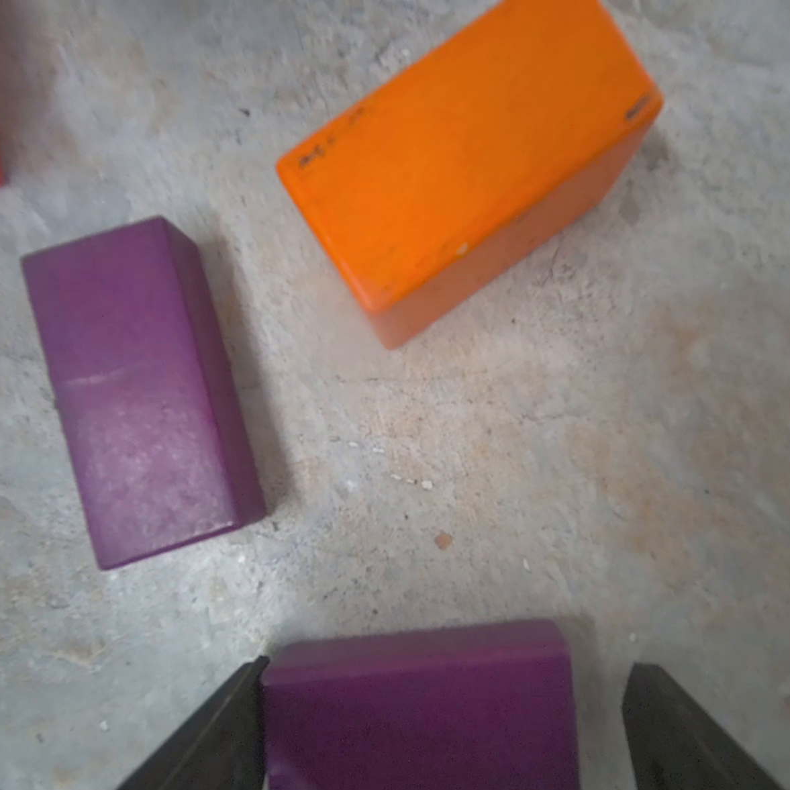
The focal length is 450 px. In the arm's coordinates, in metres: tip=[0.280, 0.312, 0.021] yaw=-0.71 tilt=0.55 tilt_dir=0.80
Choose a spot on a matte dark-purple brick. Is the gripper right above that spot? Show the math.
Matte dark-purple brick: at (423, 717)
Spot straight below the gripper: (456, 672)
Error right in the image: about -0.007 m
Error up in the image: about -0.004 m
Image right, in the arm's axes = (cos(yaw), sin(yaw)) = (cos(-0.71), sin(-0.71)) = (0.758, -0.652)
Image up, in the arm's axes = (-sin(yaw), cos(yaw)) = (0.652, 0.758)
Move = error right * image right + error up * image up = -0.007 * (0.758, -0.652) + (-0.004) * (0.652, 0.758) = (-0.008, 0.002) m
Goal = tip + move = (0.280, 0.312) + (-0.008, 0.002) = (0.272, 0.314) m
Distance to move = sqrt((-0.008)^2 + 0.002^2) = 0.008 m
Lined up (within 0.02 m)? 0.008 < 0.02, so yes
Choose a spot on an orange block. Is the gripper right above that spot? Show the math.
Orange block: at (472, 160)
Spot straight below the gripper: (456, 672)
Error right in the image: about 0.001 m
Error up in the image: about 0.086 m
Image right, in the arm's axes = (cos(yaw), sin(yaw)) = (cos(-0.71), sin(-0.71)) = (0.758, -0.652)
Image up, in the arm's axes = (-sin(yaw), cos(yaw)) = (0.652, 0.758)
Move = error right * image right + error up * image up = 0.001 * (0.758, -0.652) + 0.086 * (0.652, 0.758) = (0.057, 0.065) m
Goal = tip + move = (0.280, 0.312) + (0.057, 0.065) = (0.337, 0.377) m
Distance to move = sqrt(0.057^2 + 0.065^2) = 0.086 m
Lined up (within 0.02 m)? 0.086 >= 0.02, so no
